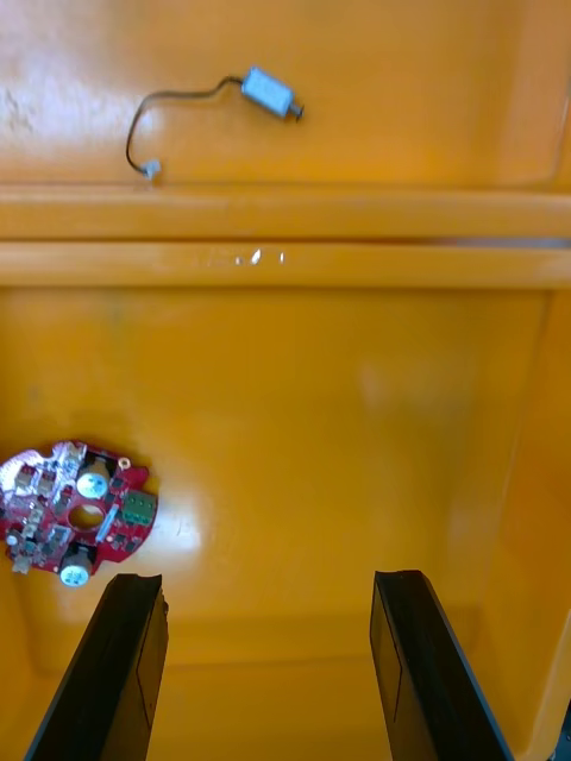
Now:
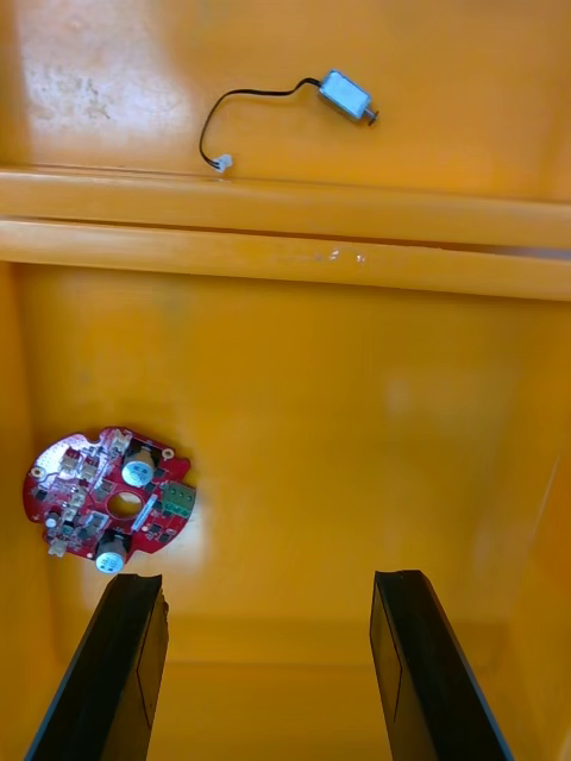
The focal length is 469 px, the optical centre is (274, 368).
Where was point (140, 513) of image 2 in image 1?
[103, 523]
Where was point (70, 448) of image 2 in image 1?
[25, 465]
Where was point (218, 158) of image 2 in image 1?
[145, 165]
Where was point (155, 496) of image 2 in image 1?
[116, 506]
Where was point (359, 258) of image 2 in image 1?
[282, 259]
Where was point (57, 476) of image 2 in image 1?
[14, 493]
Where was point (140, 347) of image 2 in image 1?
[87, 359]
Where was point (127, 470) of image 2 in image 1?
[82, 483]
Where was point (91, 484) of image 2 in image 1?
[49, 499]
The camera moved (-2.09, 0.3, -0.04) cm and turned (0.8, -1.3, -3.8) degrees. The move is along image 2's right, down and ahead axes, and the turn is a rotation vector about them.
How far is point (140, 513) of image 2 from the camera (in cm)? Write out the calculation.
In image 1: (103, 523)
Lens distortion: small
Corrected for the turn = (103, 523) rotated by (-0.8, 1.3, 3.8) degrees = (104, 518)
Shift in x = 104 - 140 = -36 px
Pixels from centre = 104 - 274 = -170 px
Depth = (focal length · move right - pixels from centre · move ahead) / shift = (469 · (-2.09) - (-170) · (-0.04)) / (-36) = (-980.21 - 6.8) / (-36) = -987.01 / (-36) = 27.4 cm
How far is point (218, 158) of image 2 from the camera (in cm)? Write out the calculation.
In image 1: (145, 165)
Lens distortion: small
Corrected for the turn = (145, 165) rotated by (-0.8, 1.3, 3.8) degrees = (170, 166)
Shift in x = 170 - 218 = -48 px
Pixels from centre = 170 - 274 = -104 px
Depth = (focal length · move right - pixels from centre · move ahead) / shift = (469 · (-2.09) - (-104) · (-0.04)) / (-48) = (-980.21 - 4.16) / (-48) = -984.37 / (-48) = 20.5 cm
